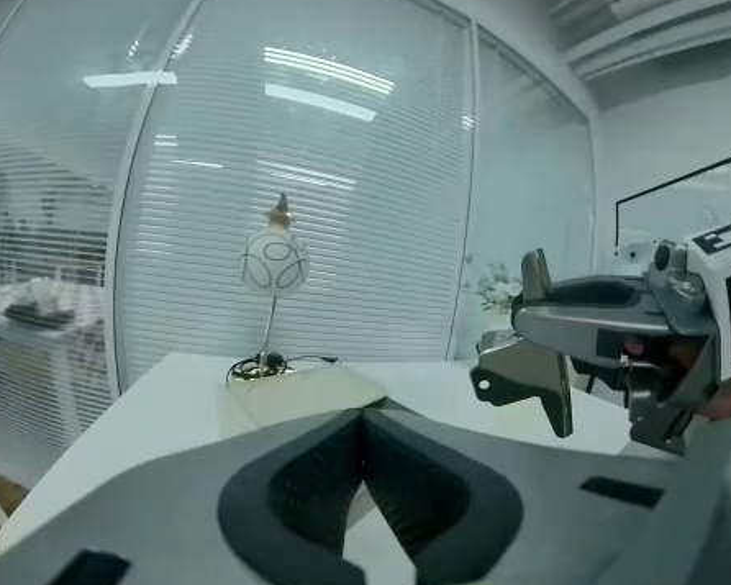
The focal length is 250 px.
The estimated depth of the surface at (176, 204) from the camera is 21 inches.
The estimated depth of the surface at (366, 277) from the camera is 29 inches.
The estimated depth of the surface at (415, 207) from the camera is 30 inches.
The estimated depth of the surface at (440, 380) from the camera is 27 inches.
